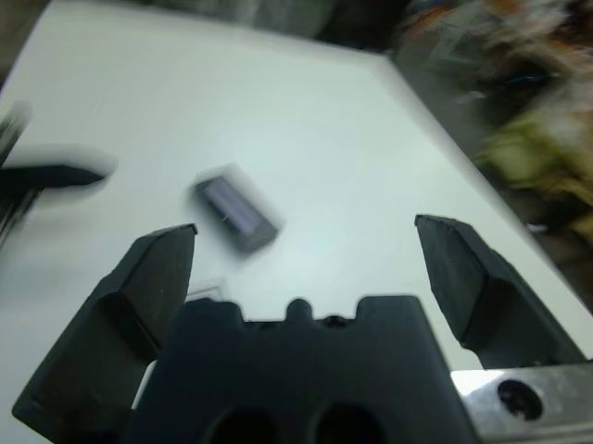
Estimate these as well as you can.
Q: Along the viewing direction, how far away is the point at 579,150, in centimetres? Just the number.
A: 195.7
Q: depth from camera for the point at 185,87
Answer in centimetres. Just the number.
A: 49.5
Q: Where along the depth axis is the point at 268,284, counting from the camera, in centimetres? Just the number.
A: 32.0
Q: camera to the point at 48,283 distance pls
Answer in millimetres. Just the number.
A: 251
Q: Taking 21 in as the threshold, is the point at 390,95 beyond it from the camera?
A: Yes.
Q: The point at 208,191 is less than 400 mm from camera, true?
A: Yes.
